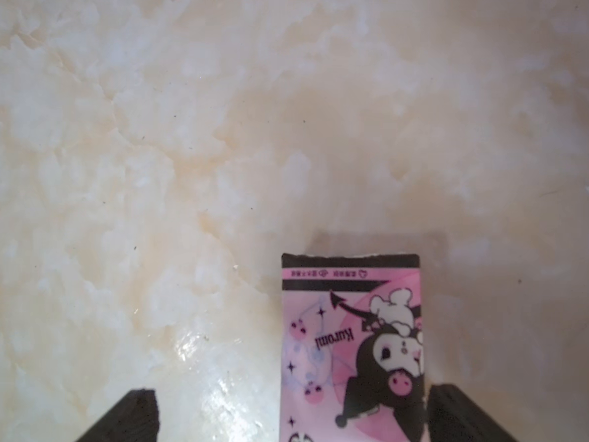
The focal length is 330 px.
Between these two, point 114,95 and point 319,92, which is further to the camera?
point 114,95

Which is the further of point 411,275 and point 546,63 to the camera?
point 546,63

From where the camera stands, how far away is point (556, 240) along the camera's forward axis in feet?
0.439

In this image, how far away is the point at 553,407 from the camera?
124 millimetres

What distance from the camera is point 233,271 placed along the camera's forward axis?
15.9 cm

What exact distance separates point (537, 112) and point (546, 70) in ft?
0.059

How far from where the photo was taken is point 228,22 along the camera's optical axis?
0.603 ft

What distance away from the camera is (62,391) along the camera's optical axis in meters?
0.168

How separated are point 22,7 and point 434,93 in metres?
0.269

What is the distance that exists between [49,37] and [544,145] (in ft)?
0.923

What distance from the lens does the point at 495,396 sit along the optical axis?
129mm

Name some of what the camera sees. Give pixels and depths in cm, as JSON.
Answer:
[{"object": "pink tissue pack", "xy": [350, 369], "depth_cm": 11.8}, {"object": "worktop", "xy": [221, 396], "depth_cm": 15.1}]

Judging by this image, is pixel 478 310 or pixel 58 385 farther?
pixel 58 385

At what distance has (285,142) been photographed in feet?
0.541

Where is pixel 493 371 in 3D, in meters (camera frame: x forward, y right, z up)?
(0.130, 0.077, -0.054)

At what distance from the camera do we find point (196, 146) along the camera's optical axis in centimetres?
17.5

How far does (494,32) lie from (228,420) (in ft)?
0.659

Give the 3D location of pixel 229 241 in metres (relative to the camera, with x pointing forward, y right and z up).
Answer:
(0.162, -0.032, -0.010)
